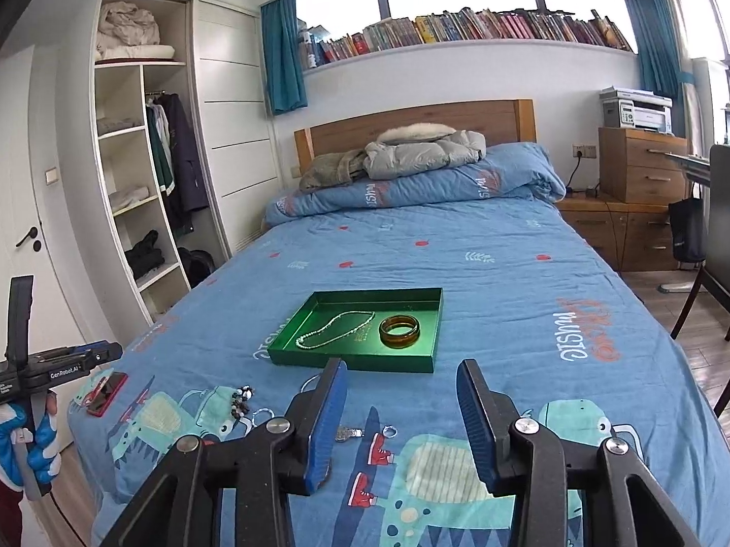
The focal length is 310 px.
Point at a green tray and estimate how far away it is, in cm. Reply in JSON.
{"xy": [286, 353], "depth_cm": 52.1}
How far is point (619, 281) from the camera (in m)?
0.640
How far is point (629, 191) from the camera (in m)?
1.359
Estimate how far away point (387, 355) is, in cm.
47.5
